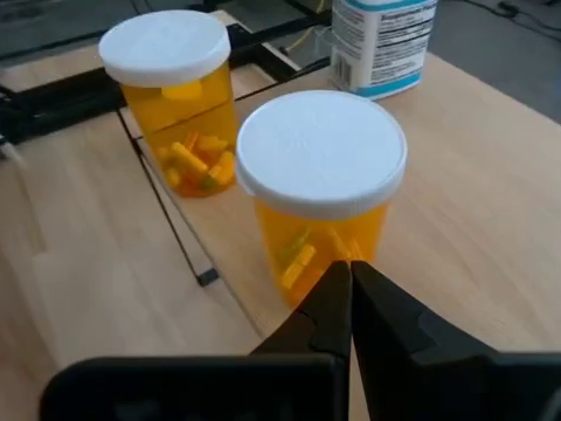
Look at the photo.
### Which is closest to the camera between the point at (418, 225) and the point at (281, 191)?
Checking the point at (418, 225) against the point at (281, 191), the one with less depth is the point at (281, 191).

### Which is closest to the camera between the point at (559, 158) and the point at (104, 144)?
Checking the point at (559, 158) against the point at (104, 144), the one with less depth is the point at (559, 158).

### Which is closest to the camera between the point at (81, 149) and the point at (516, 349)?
Checking the point at (81, 149) against the point at (516, 349), the one with less depth is the point at (516, 349).

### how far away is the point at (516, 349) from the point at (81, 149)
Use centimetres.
Straight-line distance, the point at (81, 149) to the point at (516, 349): 43.8 centimeters.

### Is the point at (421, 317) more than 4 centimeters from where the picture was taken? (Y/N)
Y

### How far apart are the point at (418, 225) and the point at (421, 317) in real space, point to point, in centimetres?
The point at (421, 317) lies at a distance from the point at (418, 225) of about 9.5 centimeters.

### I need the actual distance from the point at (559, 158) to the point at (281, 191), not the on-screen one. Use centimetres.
Measured point to point, the point at (559, 158) and the point at (281, 191) are 15.8 centimeters apart.

